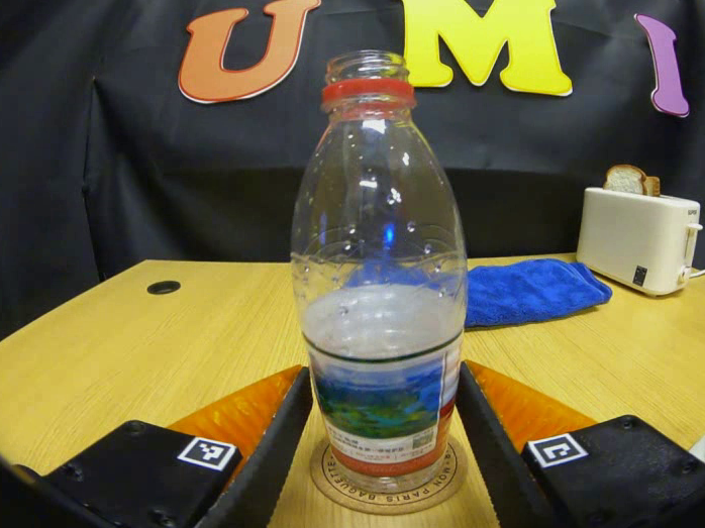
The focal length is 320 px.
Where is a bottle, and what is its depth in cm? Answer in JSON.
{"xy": [378, 250], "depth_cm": 8.3}
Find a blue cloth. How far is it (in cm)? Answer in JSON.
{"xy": [531, 291], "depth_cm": 34.5}
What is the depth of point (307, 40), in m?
0.461
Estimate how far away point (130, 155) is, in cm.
46.7
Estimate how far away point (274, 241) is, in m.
0.517
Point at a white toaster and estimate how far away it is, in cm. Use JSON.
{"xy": [638, 230], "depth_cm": 35.7}
